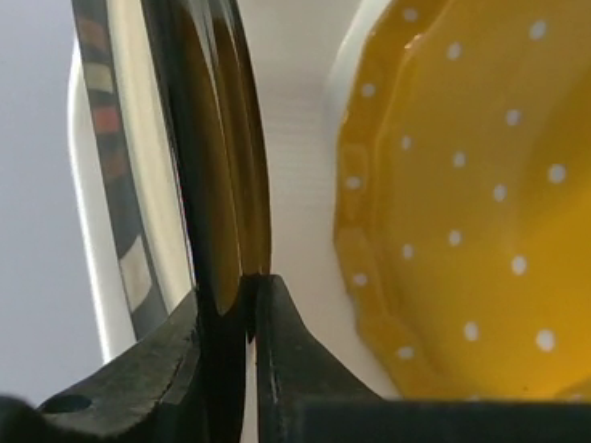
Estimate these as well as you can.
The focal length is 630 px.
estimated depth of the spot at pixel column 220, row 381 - 4.1 inches
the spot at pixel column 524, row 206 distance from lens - 8.6 inches
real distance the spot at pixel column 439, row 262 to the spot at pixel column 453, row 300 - 0.7 inches
